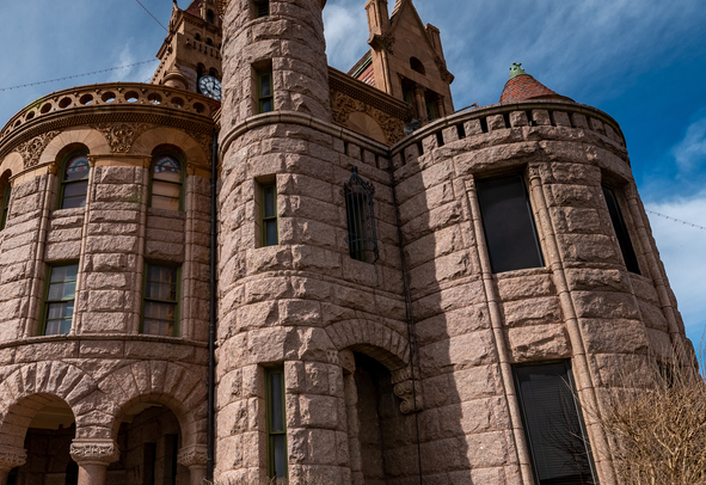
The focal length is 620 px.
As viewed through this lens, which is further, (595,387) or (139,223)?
(139,223)

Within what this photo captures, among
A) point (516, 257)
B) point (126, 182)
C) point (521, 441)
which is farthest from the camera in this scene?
point (126, 182)

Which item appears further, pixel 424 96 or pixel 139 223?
pixel 424 96

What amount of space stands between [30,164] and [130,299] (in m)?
5.27

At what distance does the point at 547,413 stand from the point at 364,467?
3440mm

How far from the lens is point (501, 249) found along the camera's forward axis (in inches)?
493

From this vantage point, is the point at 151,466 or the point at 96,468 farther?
the point at 151,466

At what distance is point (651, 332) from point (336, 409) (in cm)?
591

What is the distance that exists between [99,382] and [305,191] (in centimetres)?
592

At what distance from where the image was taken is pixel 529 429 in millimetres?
10812

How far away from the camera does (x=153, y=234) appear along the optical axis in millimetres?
14562

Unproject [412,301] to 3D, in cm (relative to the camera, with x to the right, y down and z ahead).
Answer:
(117, 122, 1290)

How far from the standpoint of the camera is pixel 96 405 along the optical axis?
39.7 ft

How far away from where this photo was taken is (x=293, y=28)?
48.6 feet

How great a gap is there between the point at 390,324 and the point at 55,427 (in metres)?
9.71

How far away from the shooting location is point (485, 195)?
13.2 metres

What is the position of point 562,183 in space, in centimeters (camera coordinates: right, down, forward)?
(397, -112, 1283)

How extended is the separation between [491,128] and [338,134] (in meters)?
3.14

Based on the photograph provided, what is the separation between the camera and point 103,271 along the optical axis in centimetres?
1363

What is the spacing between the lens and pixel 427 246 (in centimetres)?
1308

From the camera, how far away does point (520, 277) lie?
11.9 m

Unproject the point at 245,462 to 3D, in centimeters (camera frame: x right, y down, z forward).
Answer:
(-181, 372, 1004)

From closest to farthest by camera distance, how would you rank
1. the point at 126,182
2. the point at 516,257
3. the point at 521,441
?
the point at 521,441 < the point at 516,257 < the point at 126,182
